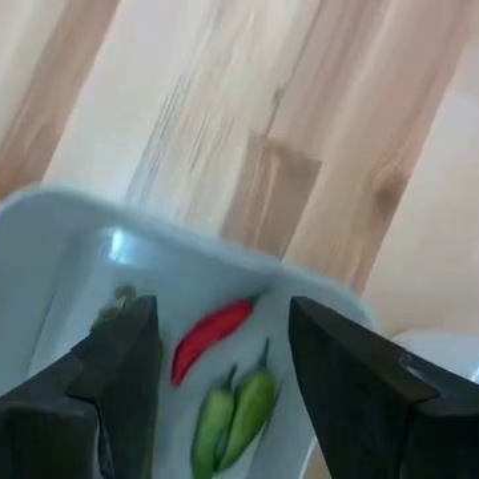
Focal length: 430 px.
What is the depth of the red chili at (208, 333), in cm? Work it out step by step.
Actual span ≈ 5.1 cm
Edge pixels: (172, 368), (245, 298)
Span in the image = √((245 - 172)² + (368 - 298)²) = 101 px
Depth = focal length · actual span / span in the image = 430 · 5.1 / 101 = 21.7 cm
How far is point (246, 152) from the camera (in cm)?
22.4
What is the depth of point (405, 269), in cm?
22.0
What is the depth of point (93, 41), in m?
0.23
